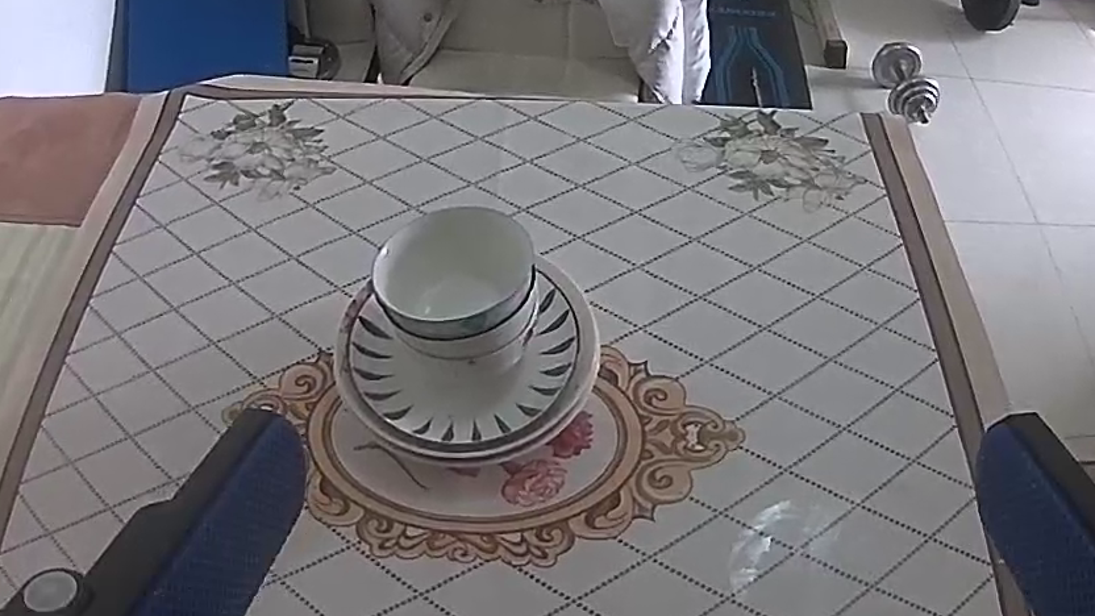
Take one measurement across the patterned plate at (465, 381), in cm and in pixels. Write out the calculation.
True span ~ 19.4 cm
Opposite edges: (342, 384), (598, 350)
Span in pixels = sqrt((598 - 342)**2 + (384 - 350)**2) = 258 px
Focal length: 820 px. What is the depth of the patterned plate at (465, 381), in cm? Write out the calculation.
Distance = focal length * true span / span in pixels = 820 * 19.4 / 258 = 61.7 cm
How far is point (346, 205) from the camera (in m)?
0.750
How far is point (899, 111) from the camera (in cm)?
199.5
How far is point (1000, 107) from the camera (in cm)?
211.8
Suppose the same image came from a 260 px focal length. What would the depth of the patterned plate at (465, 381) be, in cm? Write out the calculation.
Distance = focal length * true span / span in pixels = 260 * 19.4 / 258 = 19.6 cm
